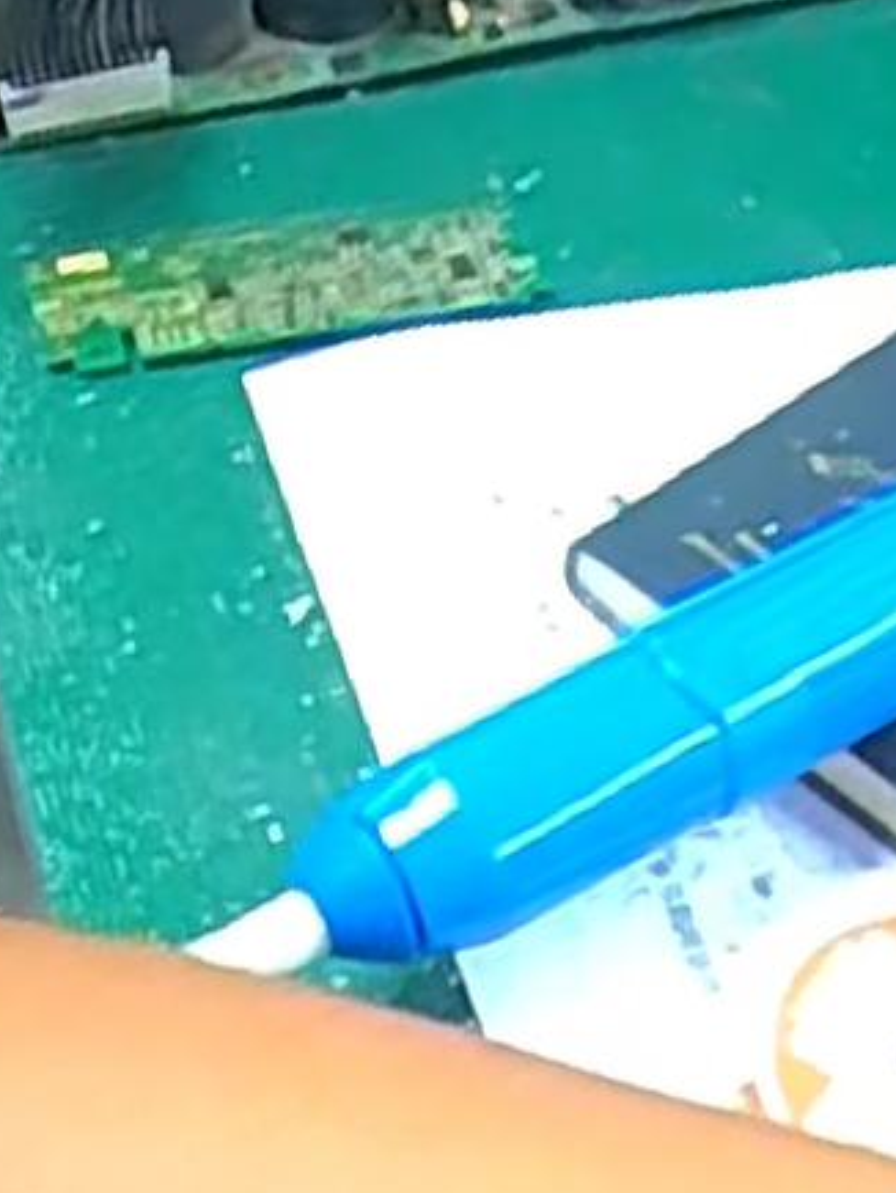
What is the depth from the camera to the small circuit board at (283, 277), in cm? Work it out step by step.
Edges: (32, 323), (523, 247)
Physical span across the line of sight: about 8.8 cm
Apparent span = sqrt((523 - 32)^2 + (323 - 247)^2) = 497 px
Focal length: about 2130 px
Distance from the camera = focal length * physical span / apparent span = 2130 * 8.8 / 497 = 37.7 cm
